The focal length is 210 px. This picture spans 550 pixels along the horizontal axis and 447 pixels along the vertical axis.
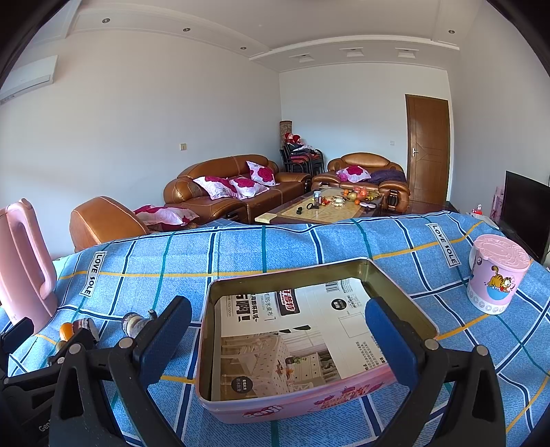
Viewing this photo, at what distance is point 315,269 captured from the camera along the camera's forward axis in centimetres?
25.3

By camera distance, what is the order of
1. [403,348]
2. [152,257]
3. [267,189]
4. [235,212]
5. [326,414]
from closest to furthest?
1. [403,348]
2. [326,414]
3. [152,257]
4. [235,212]
5. [267,189]

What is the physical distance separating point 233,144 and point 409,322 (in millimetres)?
3447

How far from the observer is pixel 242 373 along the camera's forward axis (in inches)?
6.58

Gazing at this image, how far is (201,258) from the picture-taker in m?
0.300

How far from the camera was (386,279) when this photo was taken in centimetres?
21.6

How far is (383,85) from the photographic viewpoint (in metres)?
2.909

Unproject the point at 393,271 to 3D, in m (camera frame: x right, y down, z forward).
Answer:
(0.172, 0.052, 0.278)

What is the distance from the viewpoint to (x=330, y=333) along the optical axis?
0.206 meters

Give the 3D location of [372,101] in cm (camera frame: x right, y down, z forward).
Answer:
(183.6, -262.3, 316.8)

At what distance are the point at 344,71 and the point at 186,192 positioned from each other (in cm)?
381.6

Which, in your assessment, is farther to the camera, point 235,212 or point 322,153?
point 322,153

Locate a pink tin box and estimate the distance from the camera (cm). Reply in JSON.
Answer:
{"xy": [303, 347], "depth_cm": 19.3}

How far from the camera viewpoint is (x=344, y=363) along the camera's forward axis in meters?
0.167

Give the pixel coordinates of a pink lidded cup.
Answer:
(497, 273)

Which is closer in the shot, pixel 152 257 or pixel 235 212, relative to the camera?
pixel 152 257

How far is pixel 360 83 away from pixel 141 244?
4.530 m

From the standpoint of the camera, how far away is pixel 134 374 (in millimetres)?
45

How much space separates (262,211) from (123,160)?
171.2 centimetres
